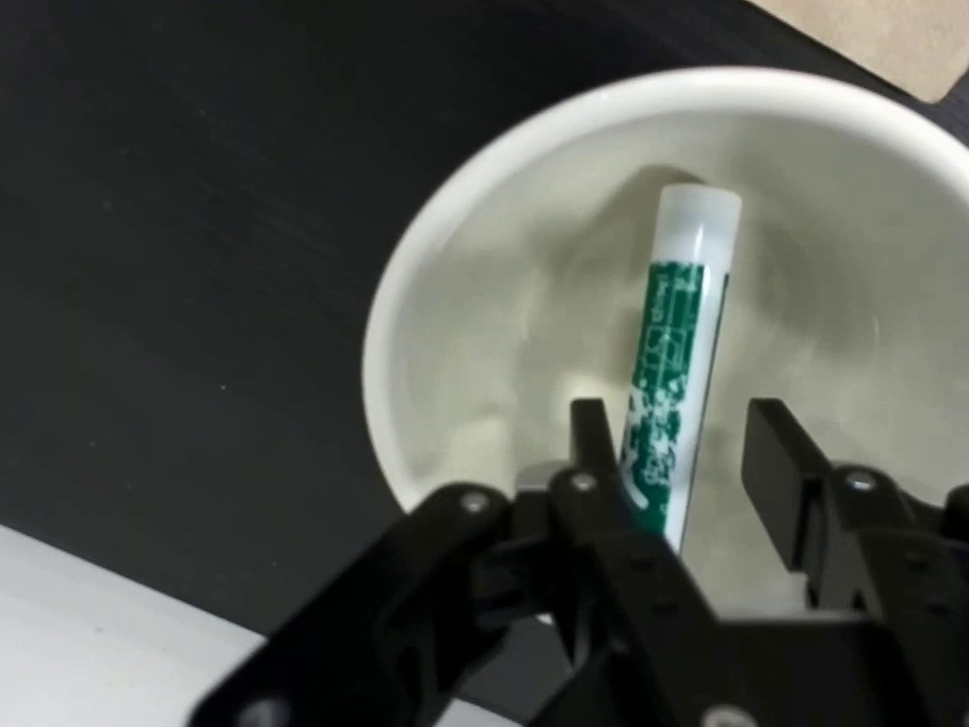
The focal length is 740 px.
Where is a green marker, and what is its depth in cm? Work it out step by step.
Pixel: (696, 225)
Opposite edges: (636, 358), (710, 371)
Size in pixels = √((710 − 636)² + (371 − 358)²) = 75 px
Real size ≈ 1.7 cm
Distance from the camera = focal length × real size ÷ size in pixels = 740 × 1.7 ÷ 75 = 16.8 cm
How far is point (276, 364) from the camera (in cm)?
21.7
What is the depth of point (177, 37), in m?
0.172
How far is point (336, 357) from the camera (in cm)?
21.5
